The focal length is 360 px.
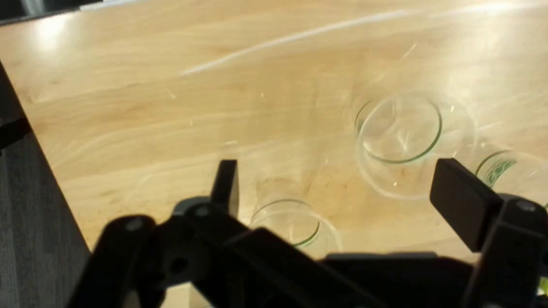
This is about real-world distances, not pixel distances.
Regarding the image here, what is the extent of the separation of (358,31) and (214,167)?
0.20 meters

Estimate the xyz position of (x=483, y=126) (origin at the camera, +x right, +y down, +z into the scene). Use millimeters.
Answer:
(228, -30, 384)

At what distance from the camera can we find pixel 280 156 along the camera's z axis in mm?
386

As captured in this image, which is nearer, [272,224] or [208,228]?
[208,228]

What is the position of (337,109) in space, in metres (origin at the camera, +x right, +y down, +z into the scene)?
(0.066, -0.047, 0.370)

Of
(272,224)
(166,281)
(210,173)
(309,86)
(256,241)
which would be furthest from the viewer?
(272,224)

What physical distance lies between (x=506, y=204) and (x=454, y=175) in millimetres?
27

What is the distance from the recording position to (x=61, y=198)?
137.3 cm

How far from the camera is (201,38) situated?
0.34 meters

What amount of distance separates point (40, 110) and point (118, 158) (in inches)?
3.35

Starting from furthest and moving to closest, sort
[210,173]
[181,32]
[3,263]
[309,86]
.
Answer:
[3,263] → [210,173] → [309,86] → [181,32]

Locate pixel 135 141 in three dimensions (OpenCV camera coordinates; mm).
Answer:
(-144, -13, 373)

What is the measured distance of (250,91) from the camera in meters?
0.36

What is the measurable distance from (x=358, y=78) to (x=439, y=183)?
223 mm

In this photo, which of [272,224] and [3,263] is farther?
[3,263]

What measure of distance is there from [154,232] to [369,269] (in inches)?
2.40

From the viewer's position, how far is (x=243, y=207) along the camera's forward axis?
1.333 ft

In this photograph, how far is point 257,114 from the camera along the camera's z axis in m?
0.37

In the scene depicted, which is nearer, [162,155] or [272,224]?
[162,155]

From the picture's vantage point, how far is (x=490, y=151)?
0.39m

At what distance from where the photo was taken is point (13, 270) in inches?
58.14

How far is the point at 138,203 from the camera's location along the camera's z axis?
15.69 inches

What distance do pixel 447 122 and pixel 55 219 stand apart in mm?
1487
